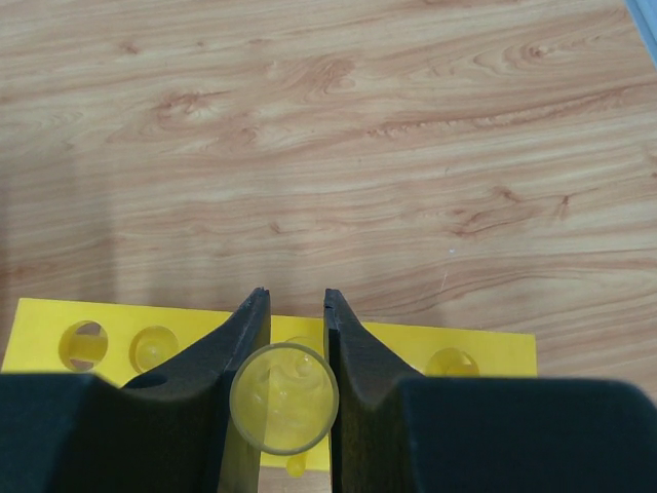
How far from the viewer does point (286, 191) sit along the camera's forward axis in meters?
0.31

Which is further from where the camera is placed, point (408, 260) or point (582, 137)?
point (582, 137)

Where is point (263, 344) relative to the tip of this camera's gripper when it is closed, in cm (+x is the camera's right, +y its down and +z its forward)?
(-1.0, 1.1, -1.6)

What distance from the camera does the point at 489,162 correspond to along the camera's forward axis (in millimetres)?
313

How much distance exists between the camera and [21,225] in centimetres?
30.1

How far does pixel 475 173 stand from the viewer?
1.018 feet

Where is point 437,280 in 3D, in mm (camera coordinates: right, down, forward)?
(71, 22, 288)

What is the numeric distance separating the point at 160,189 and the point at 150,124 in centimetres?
5.4

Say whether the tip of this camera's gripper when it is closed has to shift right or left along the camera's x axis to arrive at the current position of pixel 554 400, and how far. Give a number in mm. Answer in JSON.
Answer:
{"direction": "right", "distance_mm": 27}

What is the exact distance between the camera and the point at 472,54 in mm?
340

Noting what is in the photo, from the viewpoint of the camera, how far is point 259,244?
0.972 ft

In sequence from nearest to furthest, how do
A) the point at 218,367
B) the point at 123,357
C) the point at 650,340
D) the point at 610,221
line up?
the point at 218,367 < the point at 123,357 < the point at 650,340 < the point at 610,221

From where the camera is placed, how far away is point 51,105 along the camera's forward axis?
1.082ft

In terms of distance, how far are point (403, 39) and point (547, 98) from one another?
0.12 meters

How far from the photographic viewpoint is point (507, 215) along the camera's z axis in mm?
301

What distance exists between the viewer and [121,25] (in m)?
0.35

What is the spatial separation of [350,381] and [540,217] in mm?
268

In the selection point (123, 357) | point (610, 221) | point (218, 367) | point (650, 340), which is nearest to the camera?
point (218, 367)

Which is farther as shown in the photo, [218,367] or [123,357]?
[123,357]

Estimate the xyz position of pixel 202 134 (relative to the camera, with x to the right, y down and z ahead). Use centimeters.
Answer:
(-9.3, -8.3, 32.1)

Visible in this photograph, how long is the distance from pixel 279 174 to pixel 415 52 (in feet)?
0.47

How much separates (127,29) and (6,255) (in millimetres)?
199

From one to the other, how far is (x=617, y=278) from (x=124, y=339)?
293 millimetres

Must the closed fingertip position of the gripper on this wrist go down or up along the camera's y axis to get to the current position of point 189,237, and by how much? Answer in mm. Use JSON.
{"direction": "up", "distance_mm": 25}

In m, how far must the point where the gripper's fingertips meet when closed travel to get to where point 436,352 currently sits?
0.06

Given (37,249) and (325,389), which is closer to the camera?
(325,389)

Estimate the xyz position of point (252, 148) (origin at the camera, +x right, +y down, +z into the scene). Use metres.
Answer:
(-0.055, -0.071, 0.318)
